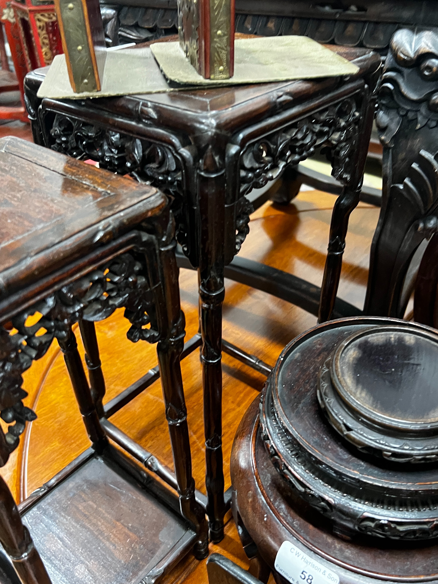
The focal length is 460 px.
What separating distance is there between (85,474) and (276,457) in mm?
560

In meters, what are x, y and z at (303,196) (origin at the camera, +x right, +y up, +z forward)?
(0.39, 0.44, 2.15)

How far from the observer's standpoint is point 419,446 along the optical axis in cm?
52

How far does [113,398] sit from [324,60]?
34.2 inches

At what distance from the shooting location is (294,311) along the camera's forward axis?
1.52 metres

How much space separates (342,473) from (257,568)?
274 mm

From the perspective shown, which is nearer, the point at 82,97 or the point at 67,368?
the point at 82,97

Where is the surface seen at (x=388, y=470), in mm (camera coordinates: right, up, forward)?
(195, -206, 537)

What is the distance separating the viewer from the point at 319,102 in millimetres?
652

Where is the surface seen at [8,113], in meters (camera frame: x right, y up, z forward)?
(-0.90, 0.76, 1.98)

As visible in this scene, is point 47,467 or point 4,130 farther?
point 4,130

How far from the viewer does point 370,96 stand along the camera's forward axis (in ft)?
2.53

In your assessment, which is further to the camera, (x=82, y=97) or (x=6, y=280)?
(x=82, y=97)

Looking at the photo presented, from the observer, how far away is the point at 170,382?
644 mm

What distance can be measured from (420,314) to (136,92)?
854 mm

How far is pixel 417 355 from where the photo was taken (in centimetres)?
61

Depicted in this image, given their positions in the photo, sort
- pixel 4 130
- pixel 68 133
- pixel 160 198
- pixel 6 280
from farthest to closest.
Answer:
pixel 4 130 → pixel 68 133 → pixel 160 198 → pixel 6 280

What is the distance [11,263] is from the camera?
1.32 ft

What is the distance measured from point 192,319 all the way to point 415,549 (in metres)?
1.01

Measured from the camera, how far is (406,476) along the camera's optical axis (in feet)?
1.74

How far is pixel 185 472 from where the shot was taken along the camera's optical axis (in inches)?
29.7

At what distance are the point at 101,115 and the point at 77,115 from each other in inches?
2.1

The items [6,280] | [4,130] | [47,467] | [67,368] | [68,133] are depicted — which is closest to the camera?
[6,280]
